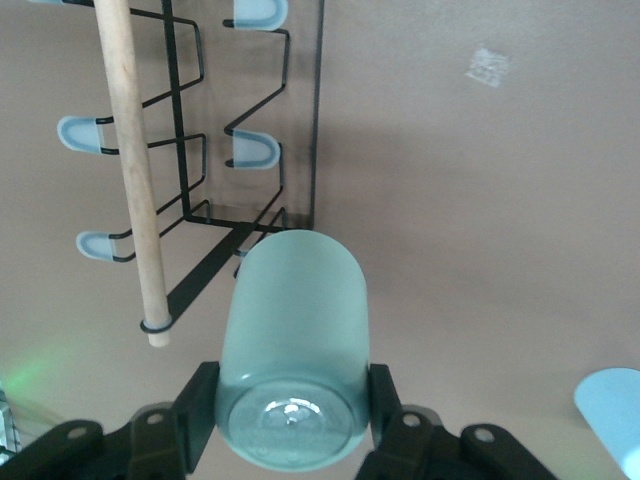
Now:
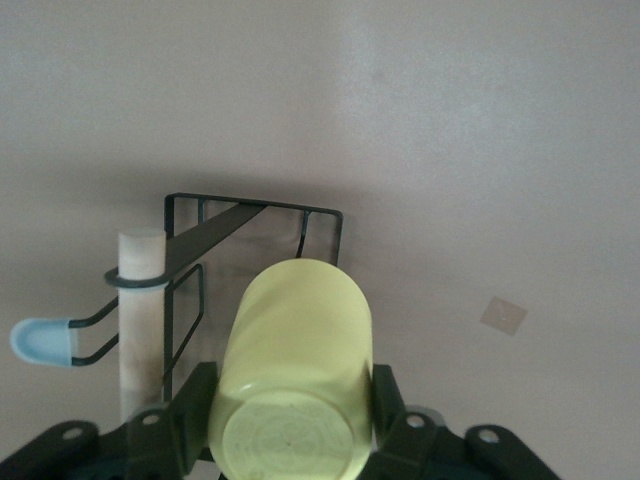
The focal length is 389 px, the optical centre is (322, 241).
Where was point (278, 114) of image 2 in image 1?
out of view
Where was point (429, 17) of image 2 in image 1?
out of view
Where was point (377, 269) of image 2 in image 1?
[356, 21]
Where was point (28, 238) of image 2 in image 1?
[42, 17]
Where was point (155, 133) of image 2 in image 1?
out of view
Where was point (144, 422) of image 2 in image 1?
on the gripper
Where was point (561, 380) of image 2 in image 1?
[540, 134]
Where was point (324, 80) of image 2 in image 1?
out of view
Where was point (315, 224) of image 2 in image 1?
out of view
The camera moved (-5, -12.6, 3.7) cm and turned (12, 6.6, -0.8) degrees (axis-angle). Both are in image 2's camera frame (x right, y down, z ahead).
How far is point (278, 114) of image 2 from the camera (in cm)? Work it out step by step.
Same point in image 1: out of view, so can't triangulate
Depth by eye ≈ 27.2 cm
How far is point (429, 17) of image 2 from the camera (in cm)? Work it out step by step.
Same point in image 1: out of view, so can't triangulate
Depth by eye ≈ 25.2 cm
